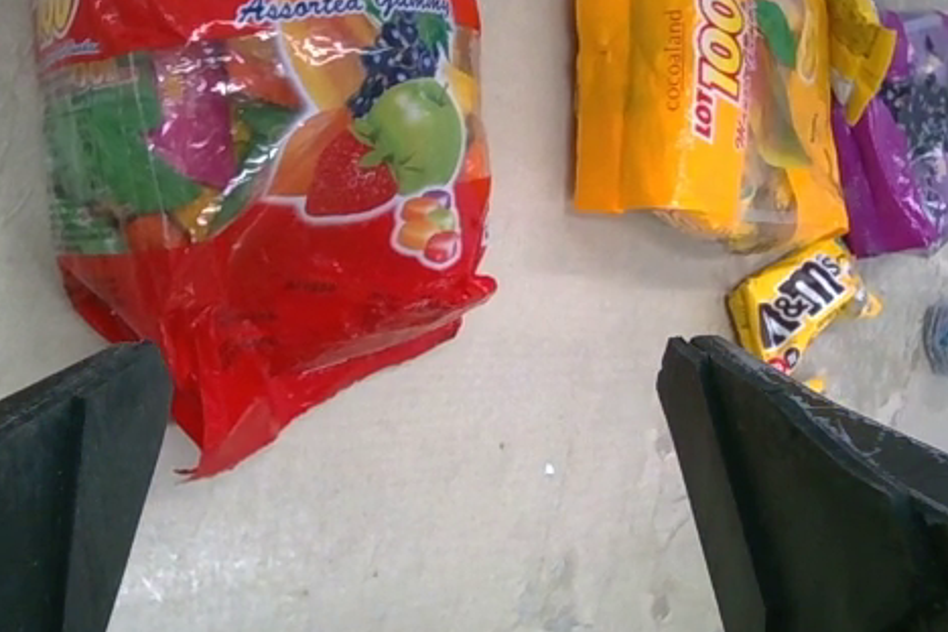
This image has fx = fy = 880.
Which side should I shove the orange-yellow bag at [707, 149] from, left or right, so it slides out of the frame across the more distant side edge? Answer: right
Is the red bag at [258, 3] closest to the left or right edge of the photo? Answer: left
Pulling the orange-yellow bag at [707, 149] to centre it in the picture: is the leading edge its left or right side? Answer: left
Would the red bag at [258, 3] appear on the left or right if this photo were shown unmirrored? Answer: left
